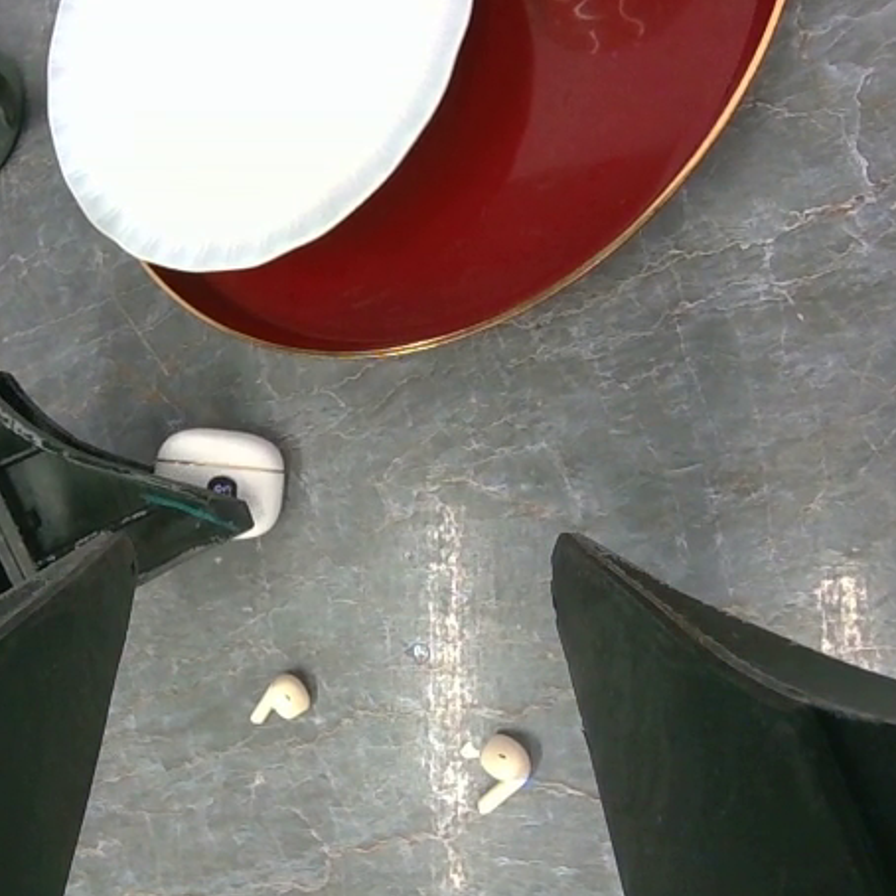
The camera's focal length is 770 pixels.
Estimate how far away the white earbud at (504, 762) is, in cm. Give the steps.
True size ≈ 2.5 cm
Edges: (503, 801), (506, 736)
Apparent size = √((506 − 503)² + (801 − 736)²) = 65 px
Depth = focal length × true size / apparent size = 770 × 2.5 / 65 = 29.6 cm
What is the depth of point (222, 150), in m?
0.337
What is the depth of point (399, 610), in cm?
31.1
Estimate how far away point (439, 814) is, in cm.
29.9
